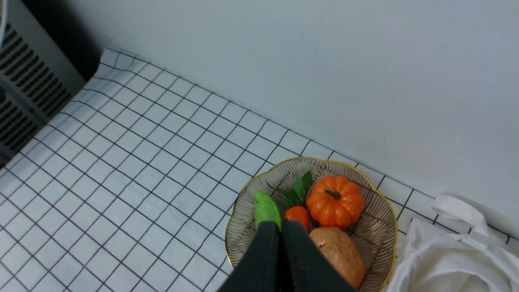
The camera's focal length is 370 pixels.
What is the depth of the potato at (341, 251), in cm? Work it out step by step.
True size ≈ 8.5 cm
Edge pixels: (320, 227), (363, 277)
Size in the image = √((363 − 320)² + (277 − 227)²) = 66 px
Depth = focal length × true size ÷ size in the image = 370 × 8.5 ÷ 66 = 47.7 cm
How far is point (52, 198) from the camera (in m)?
0.738
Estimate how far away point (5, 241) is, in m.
0.709
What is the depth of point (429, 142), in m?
0.447
